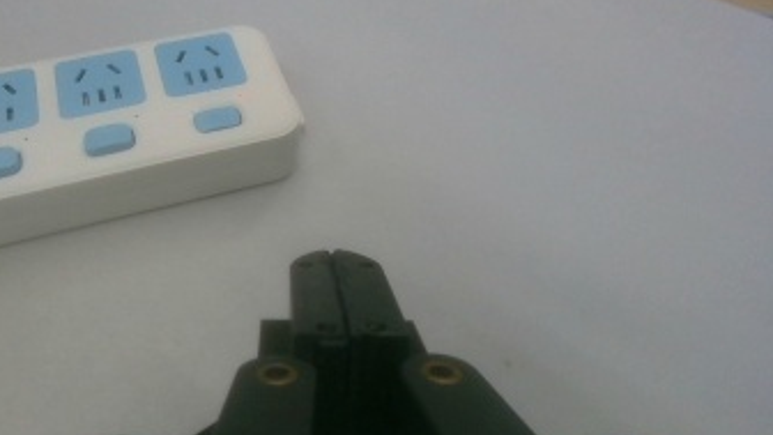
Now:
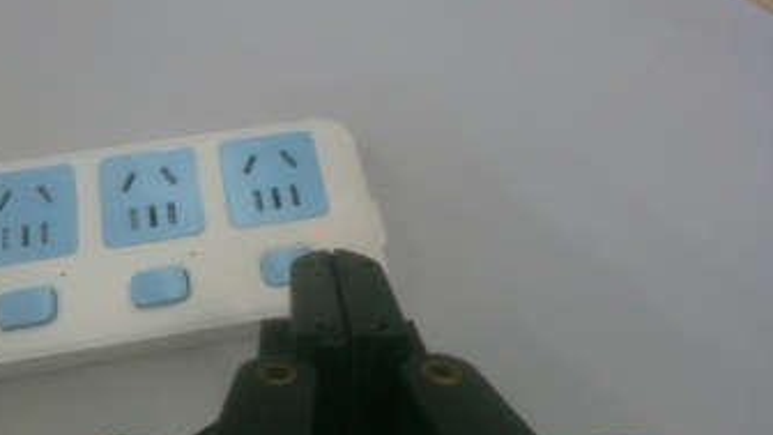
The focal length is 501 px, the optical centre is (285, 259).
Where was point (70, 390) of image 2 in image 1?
[36, 256]
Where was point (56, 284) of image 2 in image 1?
[20, 145]
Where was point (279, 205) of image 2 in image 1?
[206, 80]
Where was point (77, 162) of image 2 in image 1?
[36, 66]
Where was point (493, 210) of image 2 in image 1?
[393, 97]
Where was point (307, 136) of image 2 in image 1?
[226, 36]
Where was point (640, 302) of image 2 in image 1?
[526, 148]
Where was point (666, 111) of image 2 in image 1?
[524, 22]
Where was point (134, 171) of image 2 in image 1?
[84, 68]
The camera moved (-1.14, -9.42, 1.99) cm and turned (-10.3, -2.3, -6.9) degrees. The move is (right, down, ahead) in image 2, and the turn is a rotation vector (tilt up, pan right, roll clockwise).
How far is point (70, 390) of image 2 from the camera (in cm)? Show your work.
Match in image 1: (36, 256)
Lens distortion: small
With the camera's turn undone = (36, 256) rotated by (10.3, 2.3, 6.9) degrees = (63, 137)
Parallax in y = 137 - 390 = -253 px
Pixels from centre = 137 - 259 = -122 px
Depth = (focal length · move down - pixels from centre · move ahead) / parallax = (501 · (-9.42) - (-122) · 1.99) / (-253) = (-4719.42 - (-242.78)) / (-253) = -4476.64 / (-253) = 17.7 cm
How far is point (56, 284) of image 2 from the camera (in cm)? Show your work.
Match in image 1: (20, 145)
Lens distortion: small
With the camera's turn undone = (20, 145) rotated by (10.3, 2.3, 6.9) degrees = (51, 17)
Parallax in y = 17 - 284 = -267 px
Pixels from centre = 17 - 259 = -242 px
Depth = (focal length · move down - pixels from centre · move ahead) / parallax = (501 · (-9.42) - (-242) · 1.99) / (-267) = (-4719.42 - (-481.58)) / (-267) = -4237.84 / (-267) = 15.9 cm
